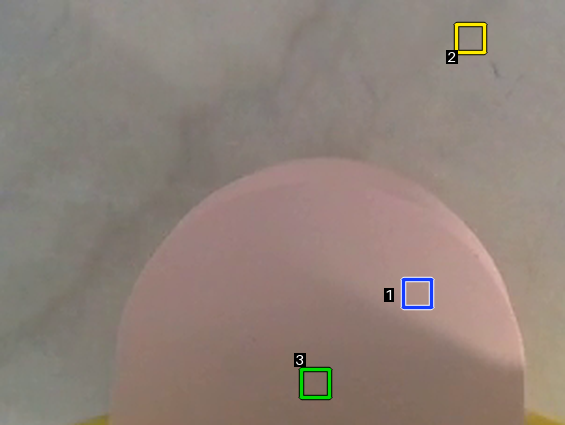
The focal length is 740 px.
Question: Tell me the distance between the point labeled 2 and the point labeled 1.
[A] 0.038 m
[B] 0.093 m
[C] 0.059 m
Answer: A

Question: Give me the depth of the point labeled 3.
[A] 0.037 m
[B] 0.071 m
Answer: B

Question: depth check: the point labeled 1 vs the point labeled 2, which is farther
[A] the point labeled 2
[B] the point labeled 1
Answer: A

